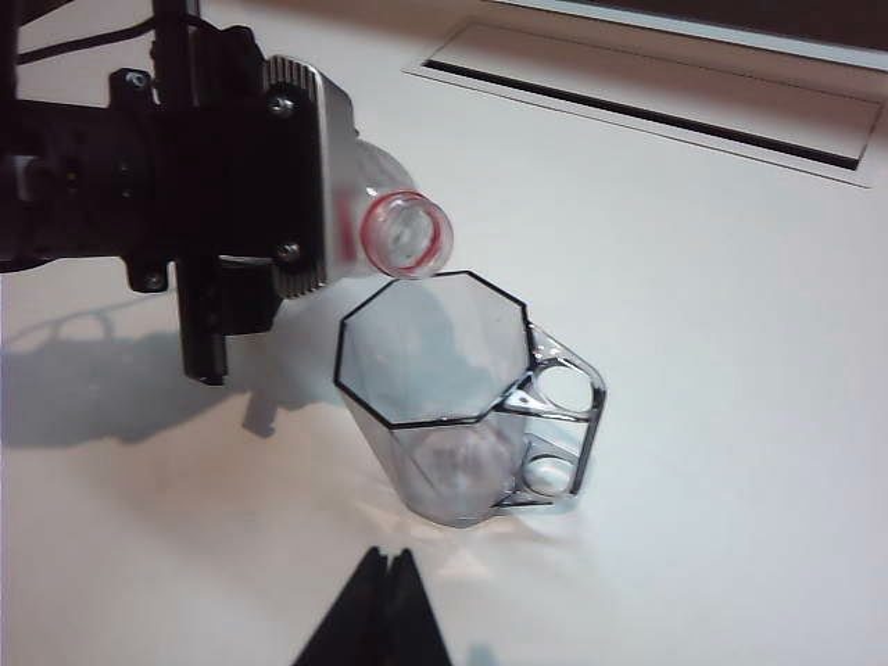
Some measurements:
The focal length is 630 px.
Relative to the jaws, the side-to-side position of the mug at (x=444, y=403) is 0.001 meters to the right.
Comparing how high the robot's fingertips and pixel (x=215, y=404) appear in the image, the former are lower.
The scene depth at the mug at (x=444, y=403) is 0.326 meters.
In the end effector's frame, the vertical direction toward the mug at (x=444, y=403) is down.
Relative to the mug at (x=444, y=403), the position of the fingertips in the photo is lower.
